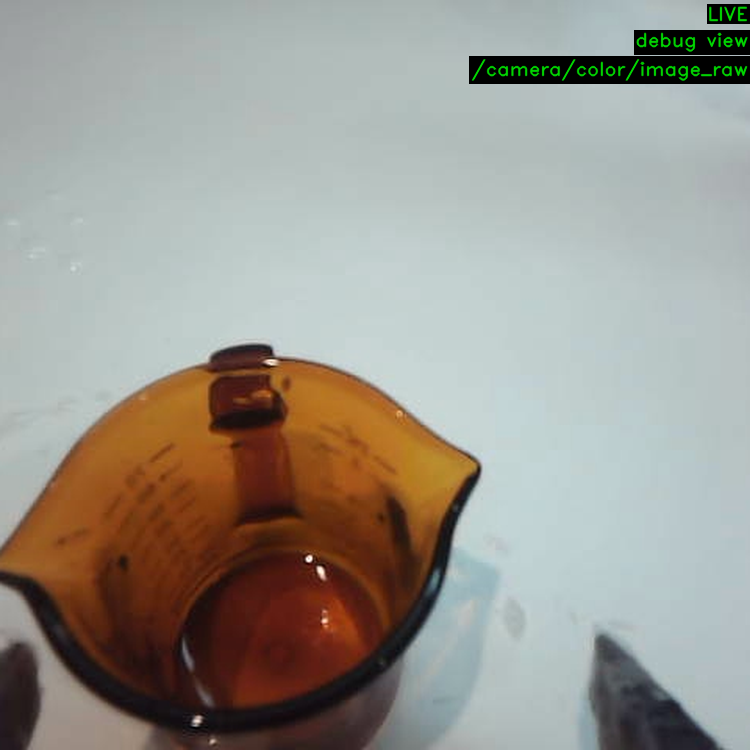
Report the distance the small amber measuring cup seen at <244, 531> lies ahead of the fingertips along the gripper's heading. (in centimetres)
4.8 cm
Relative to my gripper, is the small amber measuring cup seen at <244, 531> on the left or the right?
left
